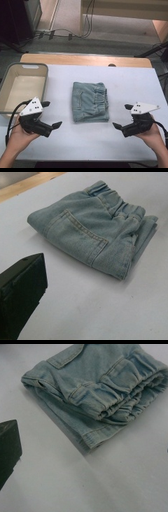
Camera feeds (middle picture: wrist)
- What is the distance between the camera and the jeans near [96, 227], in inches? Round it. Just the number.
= 10
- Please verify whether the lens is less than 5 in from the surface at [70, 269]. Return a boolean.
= false
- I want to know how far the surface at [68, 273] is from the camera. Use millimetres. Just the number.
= 249
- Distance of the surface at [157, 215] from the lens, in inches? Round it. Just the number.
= 13
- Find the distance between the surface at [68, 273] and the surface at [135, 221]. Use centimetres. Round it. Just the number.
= 14
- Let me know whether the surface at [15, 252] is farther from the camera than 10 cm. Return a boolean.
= true
